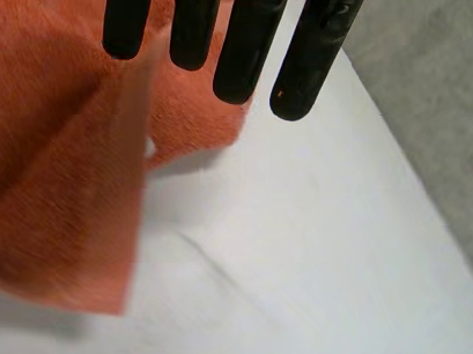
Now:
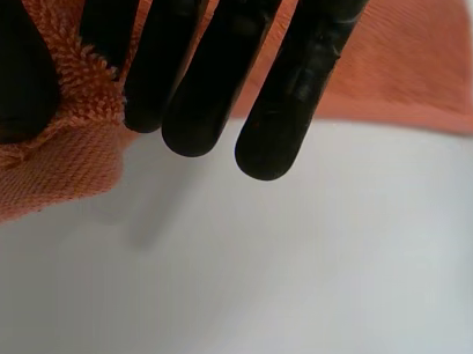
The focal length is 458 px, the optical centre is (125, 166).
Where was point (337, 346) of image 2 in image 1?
out of view
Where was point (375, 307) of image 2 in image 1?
out of view
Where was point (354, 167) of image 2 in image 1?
out of view
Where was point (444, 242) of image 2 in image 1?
out of view
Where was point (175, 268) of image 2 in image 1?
out of view
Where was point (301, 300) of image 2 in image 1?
out of view
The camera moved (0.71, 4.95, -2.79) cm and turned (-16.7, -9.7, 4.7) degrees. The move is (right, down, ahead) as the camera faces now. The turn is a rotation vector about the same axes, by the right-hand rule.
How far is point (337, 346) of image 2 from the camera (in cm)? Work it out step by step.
In image 1: out of view, so can't triangulate
Depth by eye ≈ 20.6 cm
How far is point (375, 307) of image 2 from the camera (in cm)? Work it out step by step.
In image 1: out of view, so can't triangulate
Depth by eye ≈ 22.5 cm
